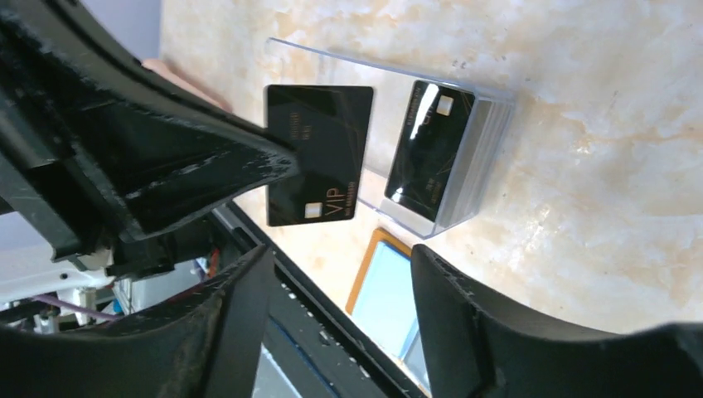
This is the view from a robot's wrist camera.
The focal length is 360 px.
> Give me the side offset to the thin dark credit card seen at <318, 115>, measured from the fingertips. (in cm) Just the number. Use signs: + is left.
1.2
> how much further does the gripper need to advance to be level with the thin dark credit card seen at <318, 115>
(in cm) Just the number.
6.8
